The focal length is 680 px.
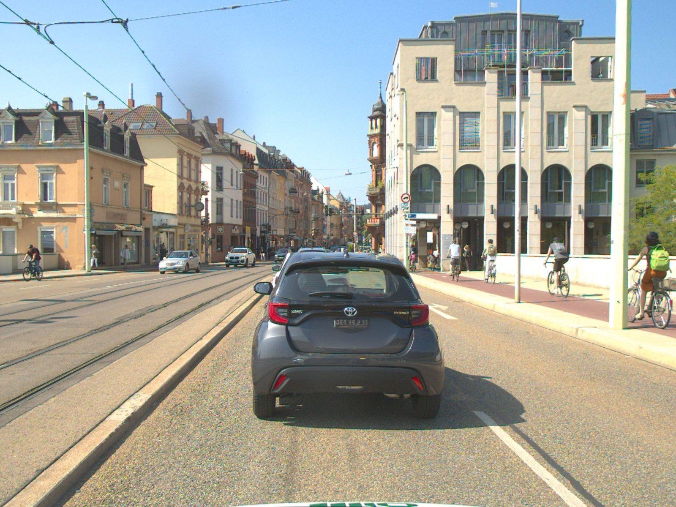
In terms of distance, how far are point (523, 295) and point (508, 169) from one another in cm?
2633

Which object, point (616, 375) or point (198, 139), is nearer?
point (616, 375)

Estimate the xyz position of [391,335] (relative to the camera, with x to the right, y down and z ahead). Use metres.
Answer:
(0.47, 0.68, 5.96)

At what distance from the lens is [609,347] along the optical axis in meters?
11.3

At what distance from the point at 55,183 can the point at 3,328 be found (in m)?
37.2

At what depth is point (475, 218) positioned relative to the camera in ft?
165

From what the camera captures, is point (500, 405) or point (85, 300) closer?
point (500, 405)

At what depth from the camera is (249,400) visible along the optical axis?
584cm

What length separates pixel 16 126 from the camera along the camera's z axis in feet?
154

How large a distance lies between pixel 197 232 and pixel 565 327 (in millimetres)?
62610

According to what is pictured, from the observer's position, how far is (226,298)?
2015 centimetres

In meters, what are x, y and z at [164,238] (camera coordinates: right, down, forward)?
(-16.94, -1.41, 66.28)

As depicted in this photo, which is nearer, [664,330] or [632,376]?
[632,376]

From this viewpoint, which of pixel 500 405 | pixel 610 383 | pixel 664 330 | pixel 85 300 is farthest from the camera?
pixel 85 300

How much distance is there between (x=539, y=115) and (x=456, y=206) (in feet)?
25.7

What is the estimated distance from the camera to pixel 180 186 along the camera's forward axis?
66778 millimetres

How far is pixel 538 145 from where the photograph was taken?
44.9m

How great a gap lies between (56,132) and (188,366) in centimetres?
4322

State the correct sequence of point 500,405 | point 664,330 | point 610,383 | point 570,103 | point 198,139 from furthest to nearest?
1. point 198,139
2. point 570,103
3. point 664,330
4. point 610,383
5. point 500,405

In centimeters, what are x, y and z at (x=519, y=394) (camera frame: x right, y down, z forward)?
(199, 147, 753)

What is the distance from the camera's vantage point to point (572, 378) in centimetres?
852

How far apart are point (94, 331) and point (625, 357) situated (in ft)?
29.3

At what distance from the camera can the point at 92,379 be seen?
24.7 feet
